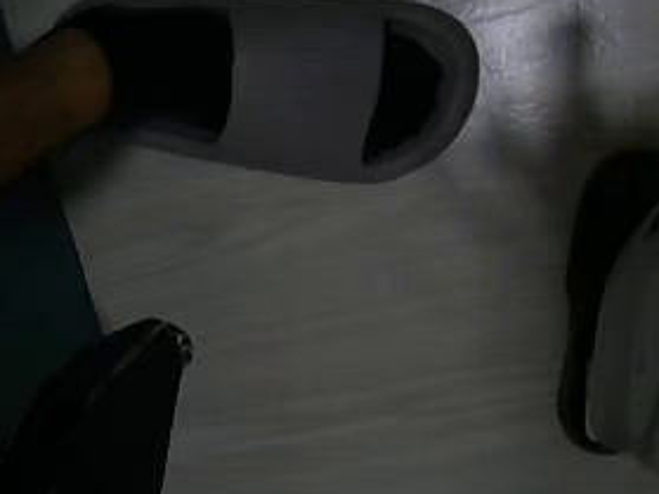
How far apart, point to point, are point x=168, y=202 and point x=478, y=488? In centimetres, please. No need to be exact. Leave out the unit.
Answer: 27
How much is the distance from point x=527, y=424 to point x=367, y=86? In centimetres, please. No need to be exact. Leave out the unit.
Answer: 24
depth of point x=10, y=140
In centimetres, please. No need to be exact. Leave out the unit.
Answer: 41
